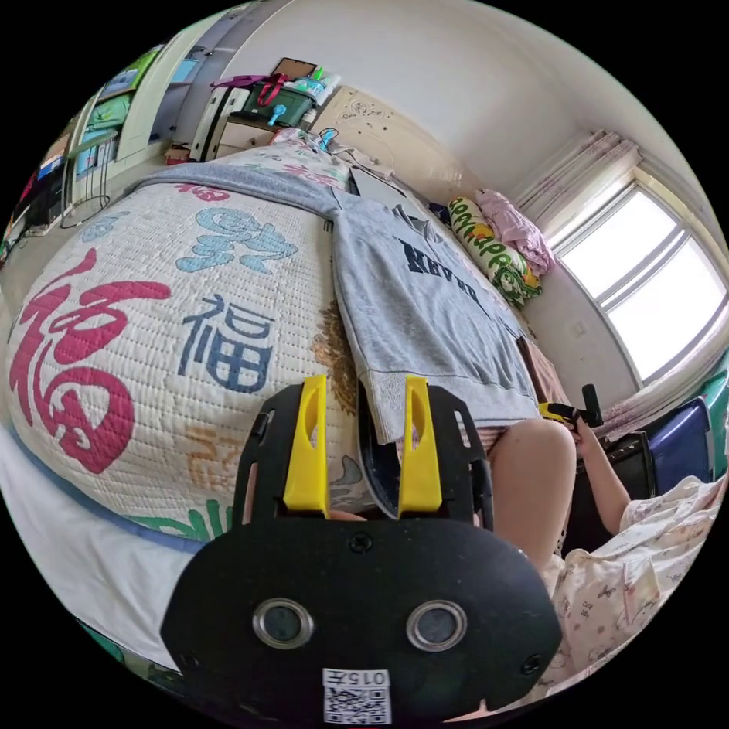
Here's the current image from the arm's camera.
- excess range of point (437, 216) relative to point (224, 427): 80.3 inches
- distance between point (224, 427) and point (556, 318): 107.9 inches
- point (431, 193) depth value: 93.4 inches
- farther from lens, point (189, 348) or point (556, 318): Point (556, 318)
